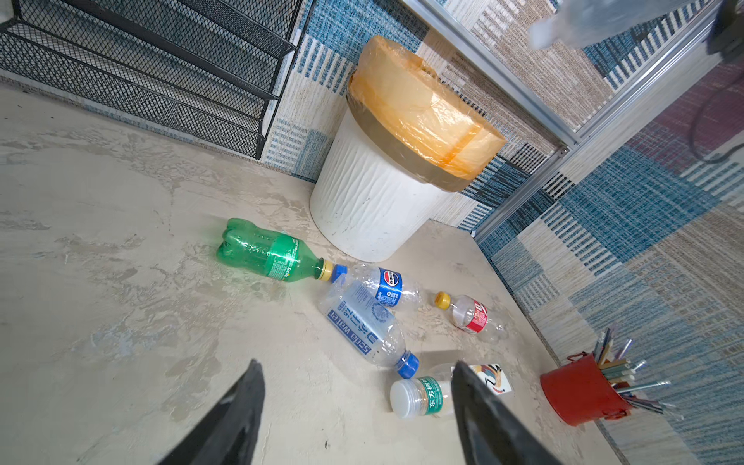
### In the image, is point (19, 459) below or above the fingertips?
Point (19, 459) appears below the fingertips in the image.

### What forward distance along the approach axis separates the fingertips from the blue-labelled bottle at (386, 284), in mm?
Around 278 millimeters forward.

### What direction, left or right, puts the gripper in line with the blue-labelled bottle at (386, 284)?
From what I can see, right.

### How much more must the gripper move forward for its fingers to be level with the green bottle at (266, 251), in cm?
23.5 centimeters.

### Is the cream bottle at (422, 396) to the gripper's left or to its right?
I'd say right.

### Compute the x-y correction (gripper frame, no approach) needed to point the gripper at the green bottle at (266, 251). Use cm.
Shift 11.8 centimeters left and 9.7 centimeters down.

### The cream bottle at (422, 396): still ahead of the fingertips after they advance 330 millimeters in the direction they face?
No.

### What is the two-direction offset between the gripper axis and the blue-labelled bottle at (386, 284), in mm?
Shift 52 millimeters right and 184 millimeters down.

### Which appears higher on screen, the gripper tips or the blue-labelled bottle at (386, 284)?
The blue-labelled bottle at (386, 284) is higher in the image.

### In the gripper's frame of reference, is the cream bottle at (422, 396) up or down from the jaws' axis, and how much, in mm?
It's 243 millimeters down in the gripper's frame.

